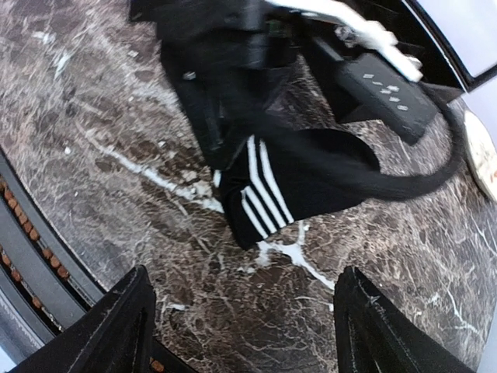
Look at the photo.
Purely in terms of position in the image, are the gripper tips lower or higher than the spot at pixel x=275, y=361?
higher
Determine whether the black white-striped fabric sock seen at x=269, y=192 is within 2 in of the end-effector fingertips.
no
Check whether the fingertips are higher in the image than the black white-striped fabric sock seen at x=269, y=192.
no
